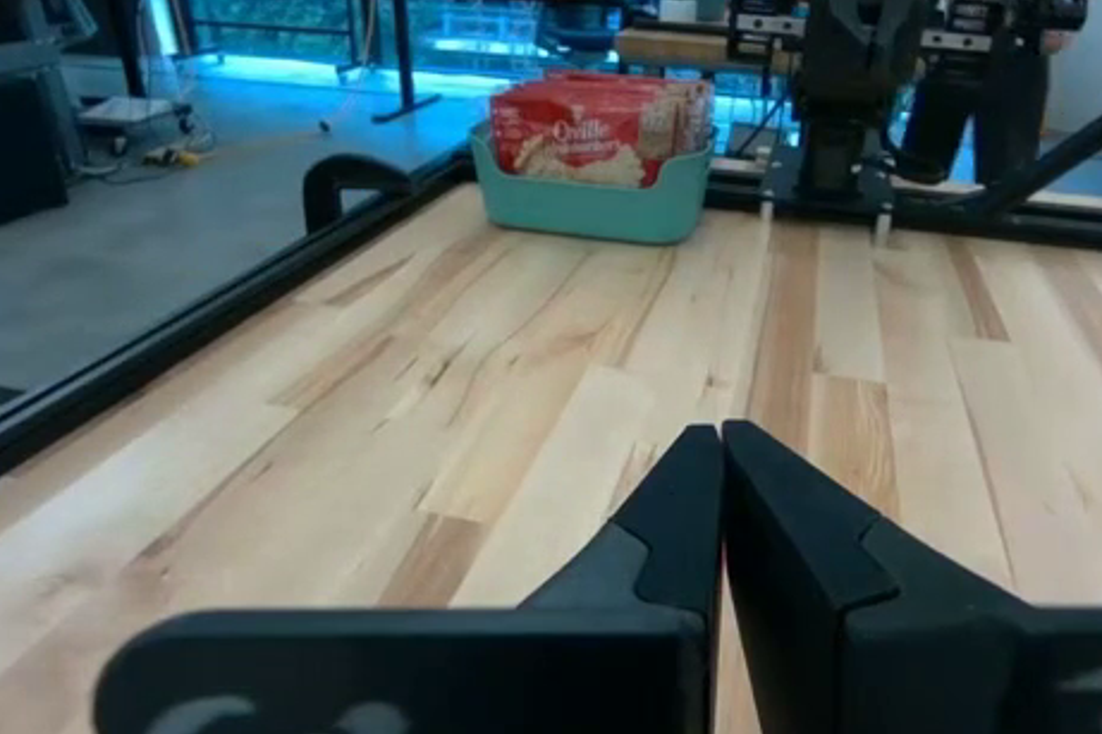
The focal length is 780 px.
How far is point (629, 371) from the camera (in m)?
0.465
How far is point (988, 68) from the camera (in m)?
0.536
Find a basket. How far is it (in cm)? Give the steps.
Location: (651, 216)
Endpoints: (476, 174), (702, 200)
Span in the image = sqrt((702 - 476)^2 + (200 - 174)^2) = 227 px
Actual span ≈ 19.0 cm
Distance = focal length * actual span / span in the image = 780 * 19.0 / 227 = 65.3 cm
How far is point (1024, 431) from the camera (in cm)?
42.7
